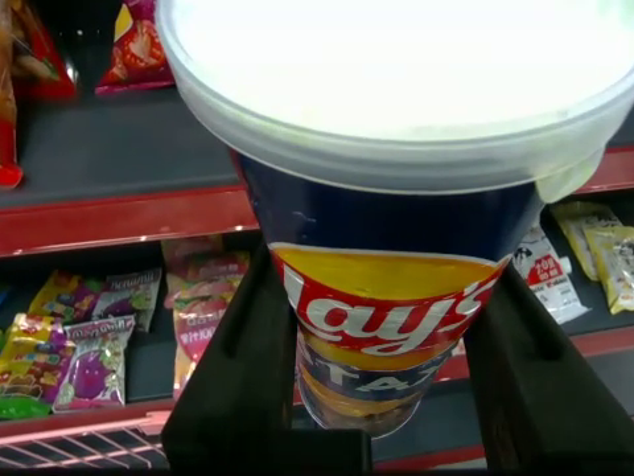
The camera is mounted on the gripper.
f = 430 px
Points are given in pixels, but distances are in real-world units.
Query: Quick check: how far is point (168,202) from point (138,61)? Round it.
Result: I'd say 7 inches.
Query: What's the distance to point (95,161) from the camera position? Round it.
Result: It's about 15 inches away.
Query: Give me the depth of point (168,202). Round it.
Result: The camera is 14 inches from point (168,202).
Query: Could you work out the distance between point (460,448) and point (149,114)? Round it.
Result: Estimated: 37 inches.
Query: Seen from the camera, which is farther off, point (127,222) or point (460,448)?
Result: That's point (460,448).
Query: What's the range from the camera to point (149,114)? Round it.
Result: Its depth is about 18 inches.
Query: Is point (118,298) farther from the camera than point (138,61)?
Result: Yes
